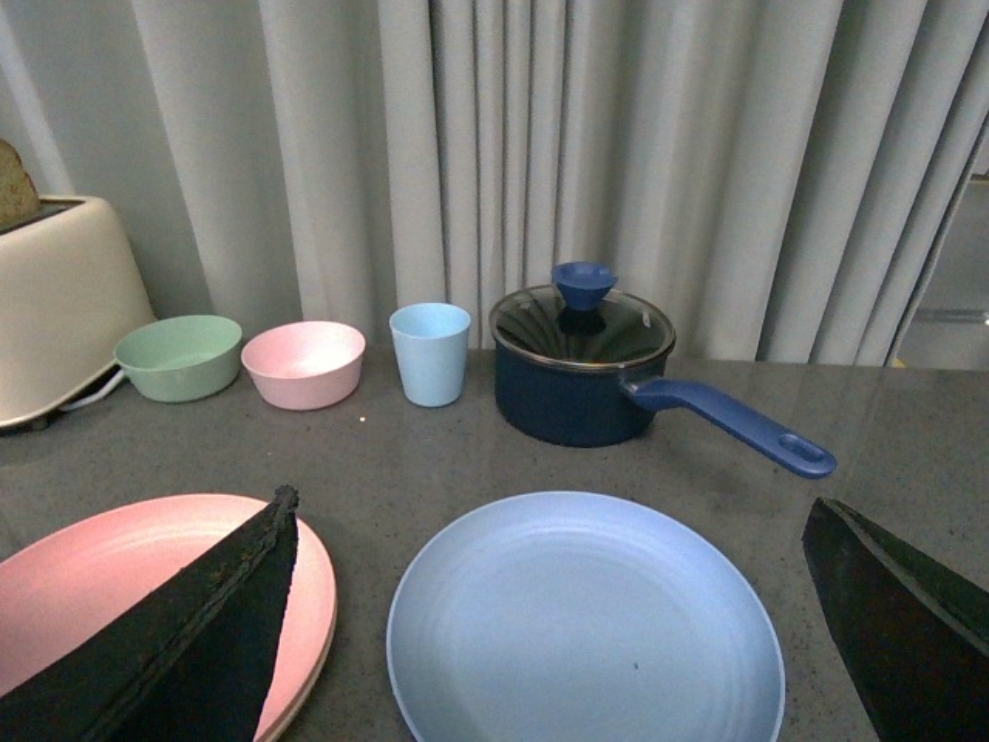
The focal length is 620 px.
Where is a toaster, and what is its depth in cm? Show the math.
Location: (73, 294)
Endpoints: (77, 198), (77, 393)
Span in pixels = 393 - 198 = 195 px
Physical span ≈ 19.6 cm
Distance = focal length * physical span / span in pixels = 620 * 19.6 / 195 = 62.3 cm
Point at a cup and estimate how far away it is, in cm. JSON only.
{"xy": [430, 362], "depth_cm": 57.8}
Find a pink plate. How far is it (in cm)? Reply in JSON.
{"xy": [73, 580], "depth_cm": 39.8}
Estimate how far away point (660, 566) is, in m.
0.422
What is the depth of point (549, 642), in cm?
37.3
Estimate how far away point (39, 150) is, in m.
0.620
